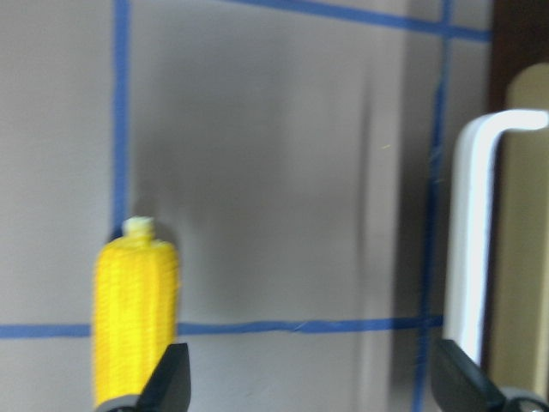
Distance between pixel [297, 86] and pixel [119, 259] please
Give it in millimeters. Around 174mm
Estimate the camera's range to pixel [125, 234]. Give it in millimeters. Around 250mm
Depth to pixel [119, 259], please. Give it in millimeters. Around 238mm
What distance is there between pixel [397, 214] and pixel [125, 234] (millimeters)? Around 209mm
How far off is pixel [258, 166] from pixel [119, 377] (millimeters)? Around 166mm
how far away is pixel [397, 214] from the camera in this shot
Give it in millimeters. Around 326mm
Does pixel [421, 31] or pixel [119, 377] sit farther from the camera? Pixel [421, 31]
